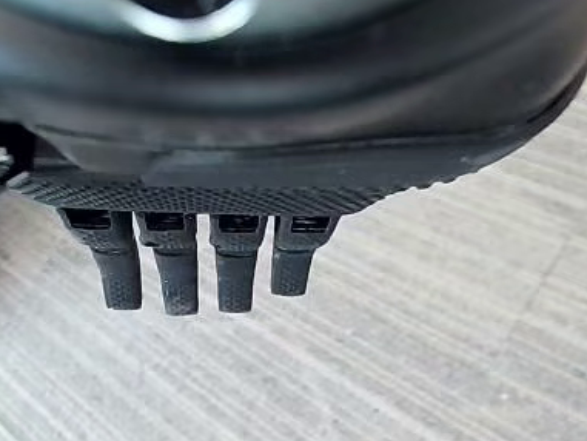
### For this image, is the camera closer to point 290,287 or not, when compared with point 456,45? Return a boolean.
False

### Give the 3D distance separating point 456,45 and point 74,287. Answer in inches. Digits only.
36.1

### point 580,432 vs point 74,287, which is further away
point 74,287

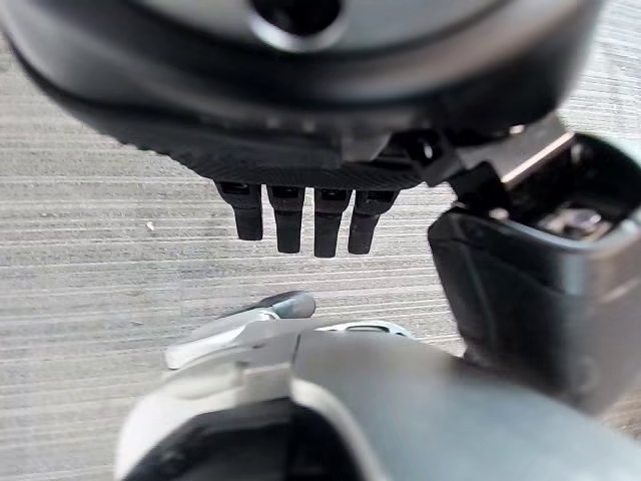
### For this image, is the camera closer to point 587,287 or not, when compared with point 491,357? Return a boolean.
True

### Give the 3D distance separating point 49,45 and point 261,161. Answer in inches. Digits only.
1.5

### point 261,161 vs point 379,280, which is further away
point 379,280

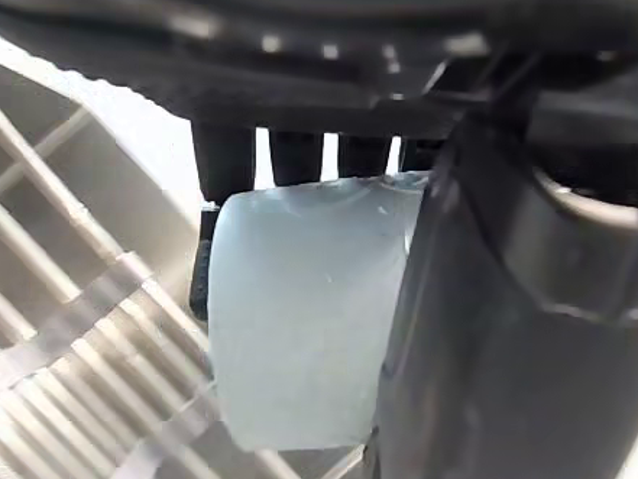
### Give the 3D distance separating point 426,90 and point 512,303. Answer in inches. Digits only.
1.3

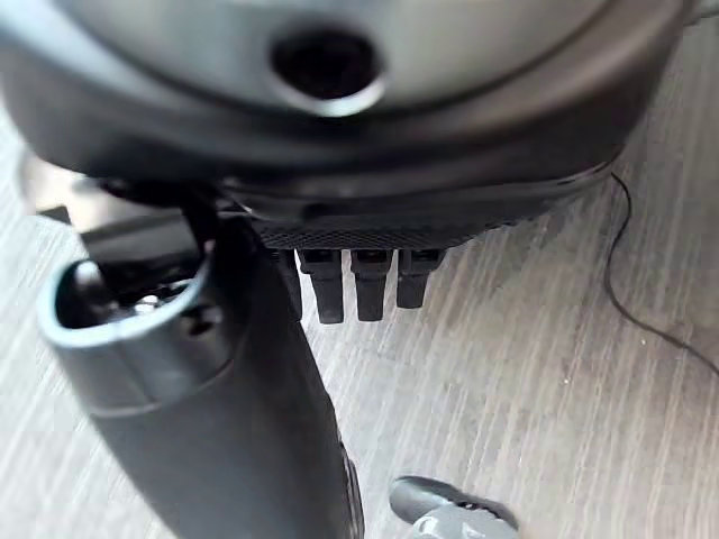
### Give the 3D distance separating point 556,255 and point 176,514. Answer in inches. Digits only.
27.7

